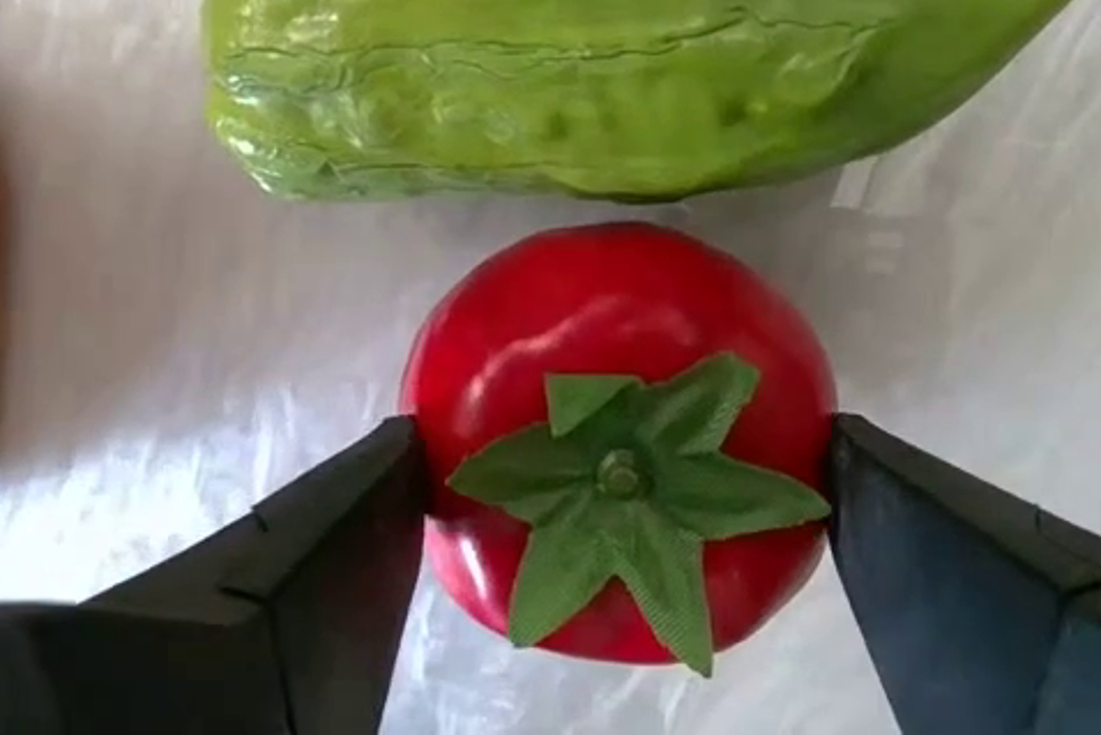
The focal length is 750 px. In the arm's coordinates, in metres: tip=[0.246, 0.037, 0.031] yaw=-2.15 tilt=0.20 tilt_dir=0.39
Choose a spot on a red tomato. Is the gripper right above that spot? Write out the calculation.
Red tomato: pixel (625, 413)
Where the gripper would land: (629, 456)
Offset right in the image ~ 0.002 m
Offset up in the image ~ 0.014 m
Image right, in the arm's axes = (cos(yaw), sin(yaw)) = (cos(-2.15), sin(-2.15)) = (-0.547, -0.837)
Image up, in the arm's axes = (-sin(yaw), cos(yaw)) = (0.837, -0.547)
Move = offset right * image right + offset up * image up = 0.002 * (-0.547, -0.837) + 0.014 * (0.837, -0.547) = (0.011, -0.009) m
Target = tip + move = (0.246, 0.037) + (0.011, -0.009) = (0.257, 0.028) m
Distance to move = sqrt(0.011**2 + (-0.009)**2) = 0.014 m
Lined up (within 0.02 m)? 0.014 < 0.02, so yes
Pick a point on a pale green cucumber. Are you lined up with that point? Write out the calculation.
Pale green cucumber: pixel (625, 54)
Where the gripper would land: (629, 456)
Offset right in the image ~ 0.000 m
Offset up in the image ~ 0.055 m
Image right, in the arm's axes = (cos(yaw), sin(yaw)) = (cos(-2.15), sin(-2.15)) = (-0.547, -0.837)
Image up, in the arm's axes = (-sin(yaw), cos(yaw)) = (0.837, -0.547)
Move = offset right * image right + offset up * image up = 0.000 * (-0.547, -0.837) + 0.055 * (0.837, -0.547) = (0.046, -0.030) m
Target = tip + move = (0.246, 0.037) + (0.046, -0.030) = (0.292, 0.007) m
Distance to move = sqrt(0.046**2 + (-0.030)**2) = 0.055 m
Lined up (within 0.02 m)? 0.055 >= 0.02, so no
